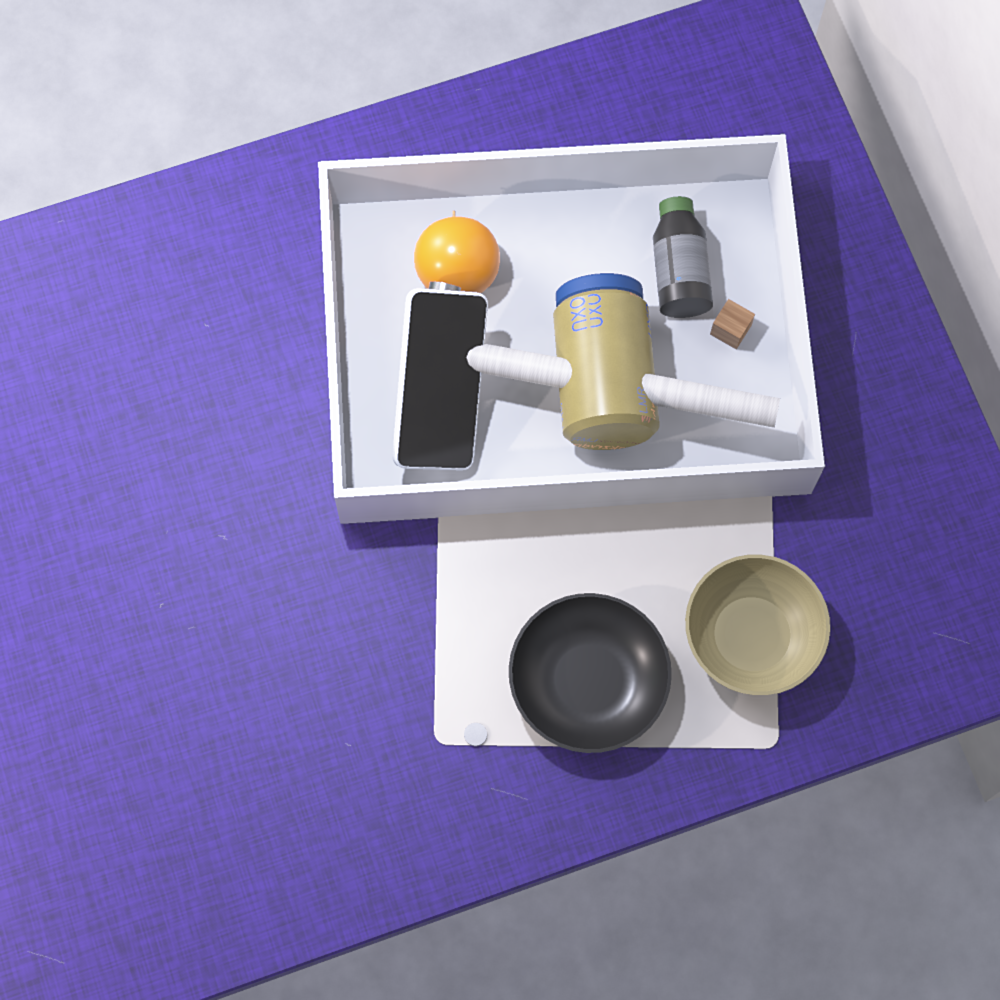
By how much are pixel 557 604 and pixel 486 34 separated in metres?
1.19

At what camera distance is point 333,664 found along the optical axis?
70.01 inches

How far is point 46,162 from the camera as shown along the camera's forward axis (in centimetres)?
267.8

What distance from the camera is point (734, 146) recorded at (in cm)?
184.1

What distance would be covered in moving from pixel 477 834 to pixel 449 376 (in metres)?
0.38

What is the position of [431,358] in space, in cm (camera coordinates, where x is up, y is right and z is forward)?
(11.7, -5.7, 177.8)

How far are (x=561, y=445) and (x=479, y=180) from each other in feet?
0.81

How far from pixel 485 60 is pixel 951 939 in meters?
1.22

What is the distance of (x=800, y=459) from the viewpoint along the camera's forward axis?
1827 mm

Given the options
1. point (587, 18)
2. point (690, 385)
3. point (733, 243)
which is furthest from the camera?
point (587, 18)

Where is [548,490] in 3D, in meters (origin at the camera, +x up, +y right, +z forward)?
(0.008, 0.040, 1.764)

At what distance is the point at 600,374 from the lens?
1.77m

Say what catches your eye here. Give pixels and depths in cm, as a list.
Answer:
- coin [475,734]: 175.8 cm
- bottle [681,260]: 183.4 cm

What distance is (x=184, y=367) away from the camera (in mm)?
1855

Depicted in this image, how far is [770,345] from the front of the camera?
73.27 inches

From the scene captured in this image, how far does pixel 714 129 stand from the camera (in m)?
1.93

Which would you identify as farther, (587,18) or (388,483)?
(587,18)
